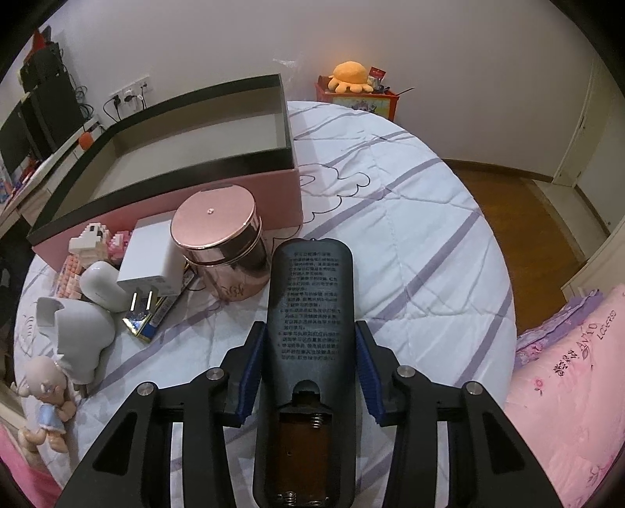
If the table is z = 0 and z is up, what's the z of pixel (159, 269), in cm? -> Measured up from the table, pixel (159, 269) is at 2.9 centimeters.
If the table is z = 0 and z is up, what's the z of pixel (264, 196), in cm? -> Measured up from the table, pixel (264, 196) is at 2.6 centimeters.
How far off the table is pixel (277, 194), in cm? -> Pixel (277, 194) is 2.6 centimeters above the table.
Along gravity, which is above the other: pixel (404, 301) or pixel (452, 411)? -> The one that's higher is pixel (452, 411).
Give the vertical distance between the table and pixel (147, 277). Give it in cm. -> Relative to the table, the height of pixel (147, 277) is 2.9 centimeters.
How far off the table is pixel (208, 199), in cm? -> Measured up from the table, pixel (208, 199) is at 4.5 centimeters.
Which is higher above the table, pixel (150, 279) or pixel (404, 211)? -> The one that's higher is pixel (150, 279).
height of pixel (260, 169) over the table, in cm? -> Pixel (260, 169) is 4.4 centimeters above the table.
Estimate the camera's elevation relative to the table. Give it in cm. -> The camera is 11.5 centimeters above the table.
